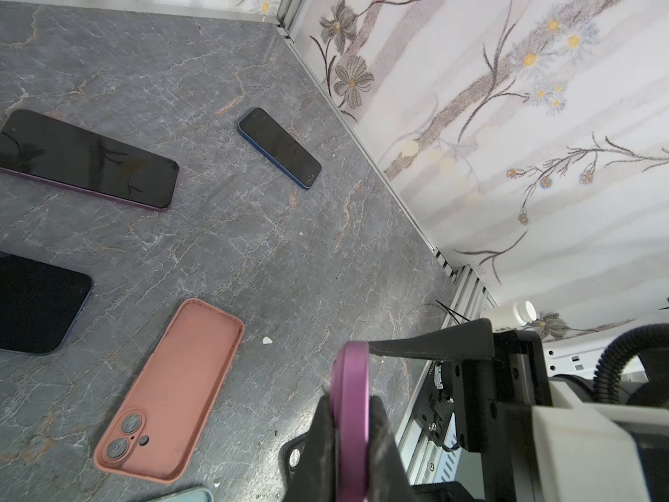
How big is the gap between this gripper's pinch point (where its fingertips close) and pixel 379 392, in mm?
369

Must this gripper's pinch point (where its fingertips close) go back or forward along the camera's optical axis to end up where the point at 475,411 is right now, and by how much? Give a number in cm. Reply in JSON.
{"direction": "forward", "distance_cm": 8.4}

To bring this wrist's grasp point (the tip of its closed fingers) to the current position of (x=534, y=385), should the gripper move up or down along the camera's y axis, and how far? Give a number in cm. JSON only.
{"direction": "down", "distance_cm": 1.9}

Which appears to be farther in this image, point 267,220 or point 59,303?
point 267,220

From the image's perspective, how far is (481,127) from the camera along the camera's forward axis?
56.1cm

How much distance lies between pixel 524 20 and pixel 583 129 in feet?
0.674

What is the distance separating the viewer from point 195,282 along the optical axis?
0.342 metres

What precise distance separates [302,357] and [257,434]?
93 mm

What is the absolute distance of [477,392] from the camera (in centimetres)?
18.1

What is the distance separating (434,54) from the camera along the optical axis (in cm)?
55.0

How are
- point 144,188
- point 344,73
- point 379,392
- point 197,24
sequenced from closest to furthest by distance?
point 144,188, point 379,392, point 197,24, point 344,73

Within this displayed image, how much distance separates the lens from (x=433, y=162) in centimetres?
64.7

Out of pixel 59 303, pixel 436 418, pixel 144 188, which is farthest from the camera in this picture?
pixel 436 418

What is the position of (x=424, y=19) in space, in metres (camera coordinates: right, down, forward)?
(0.177, -0.425, 0.534)

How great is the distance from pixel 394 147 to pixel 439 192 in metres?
0.153

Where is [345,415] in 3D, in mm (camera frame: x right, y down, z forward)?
(3, 39, 72)

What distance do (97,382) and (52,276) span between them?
0.321 ft

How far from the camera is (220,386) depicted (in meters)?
0.309

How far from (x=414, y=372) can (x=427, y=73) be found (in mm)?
556

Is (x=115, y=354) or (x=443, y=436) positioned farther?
(x=443, y=436)

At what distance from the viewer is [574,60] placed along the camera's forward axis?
0.441 metres

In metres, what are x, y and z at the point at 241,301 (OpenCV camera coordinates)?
(-0.116, 0.060, 0.362)

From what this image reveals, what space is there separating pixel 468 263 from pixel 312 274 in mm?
477

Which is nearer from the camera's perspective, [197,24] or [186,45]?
[186,45]

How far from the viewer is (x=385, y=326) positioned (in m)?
0.481

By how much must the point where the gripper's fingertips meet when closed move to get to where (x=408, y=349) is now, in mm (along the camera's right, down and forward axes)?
(38, 4, 67)

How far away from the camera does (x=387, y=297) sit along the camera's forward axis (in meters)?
0.511
